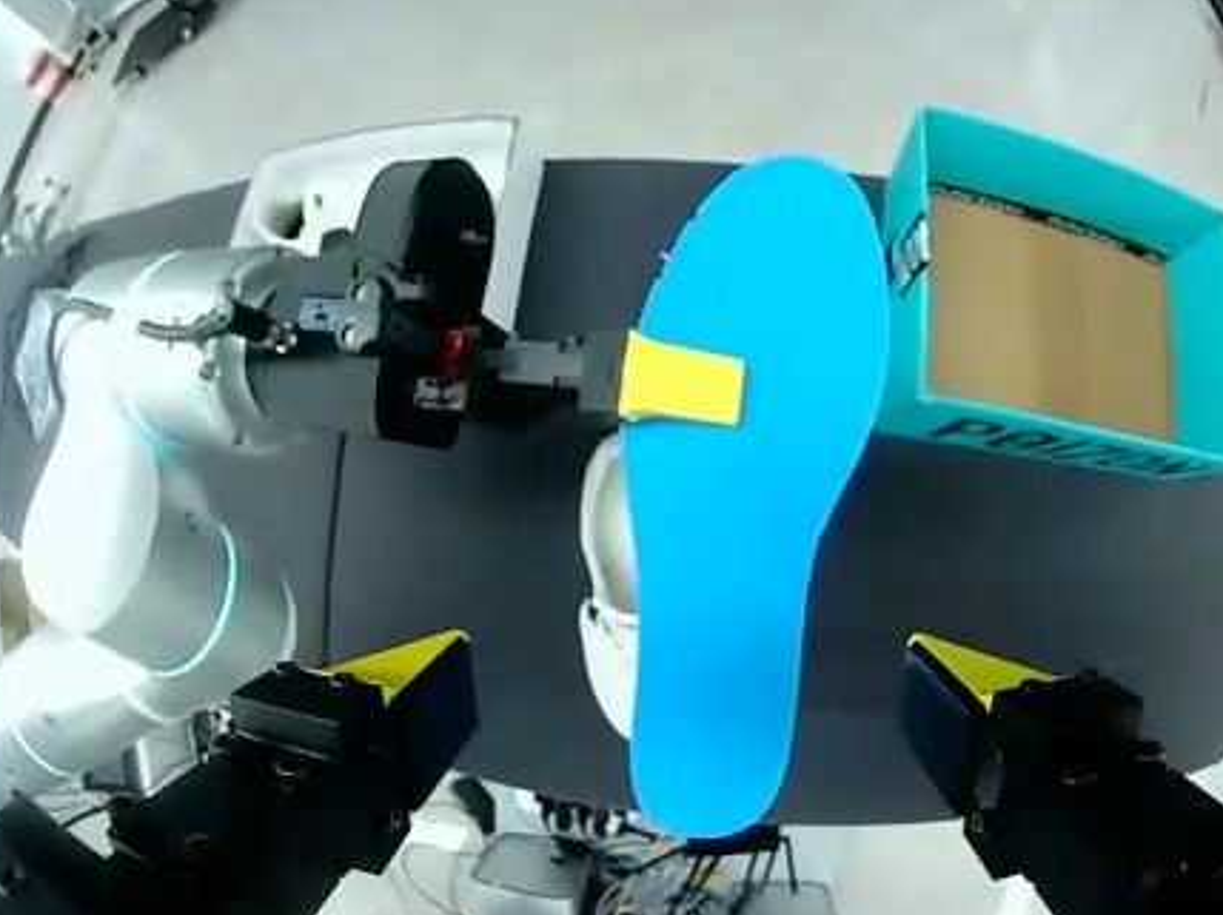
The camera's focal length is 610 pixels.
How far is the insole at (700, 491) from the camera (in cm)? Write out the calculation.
Real span: about 7.0 cm
Edges: (627, 481), (833, 509)
Apparent span = sqrt((833 - 627)^2 + (509 - 481)^2) = 208 px
Depth = focal length * real span / apparent span = 610 * 7.0 / 208 = 20.5 cm
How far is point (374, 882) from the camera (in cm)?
125.0
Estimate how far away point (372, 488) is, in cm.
60.4
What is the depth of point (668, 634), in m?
0.20
